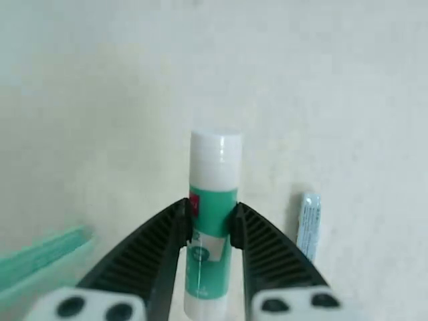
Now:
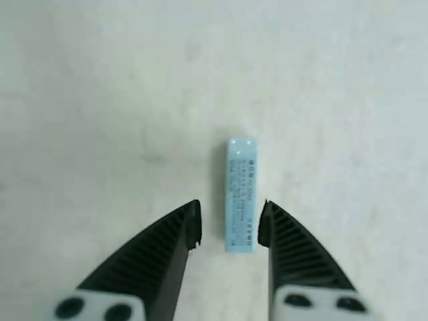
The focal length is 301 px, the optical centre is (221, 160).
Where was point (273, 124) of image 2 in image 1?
[331, 185]
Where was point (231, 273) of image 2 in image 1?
hidden
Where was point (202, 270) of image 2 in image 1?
hidden
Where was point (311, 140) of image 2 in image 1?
[355, 200]
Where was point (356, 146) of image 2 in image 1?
[385, 208]
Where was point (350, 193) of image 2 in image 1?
[378, 239]
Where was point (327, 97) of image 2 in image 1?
[369, 173]
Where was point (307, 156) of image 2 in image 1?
[352, 210]
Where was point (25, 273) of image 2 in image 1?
hidden
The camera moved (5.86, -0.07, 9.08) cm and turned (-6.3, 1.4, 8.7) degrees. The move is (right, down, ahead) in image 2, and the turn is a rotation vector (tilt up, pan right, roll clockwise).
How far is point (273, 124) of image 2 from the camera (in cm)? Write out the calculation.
In image 1: (331, 185)
Lens distortion: small
With the camera's turn undone = (331, 185) rotated by (6.3, -1.4, -8.7) degrees = (323, 136)
Shift in x = 323 - 273 = 50 px
Pixels from centre = 323 - 221 = 102 px
Depth = (focal length * move right - pixels from centre * move ahead) / shift = (301 * 5.86 - 102 * 9.08) / 50 = (1763.86 - 926.16) / 50 = 837.7 / 50 = 16.8 cm
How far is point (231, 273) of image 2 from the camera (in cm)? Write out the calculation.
In image 1: hidden, so can't triangulate
Depth by eye ~ 17.3 cm
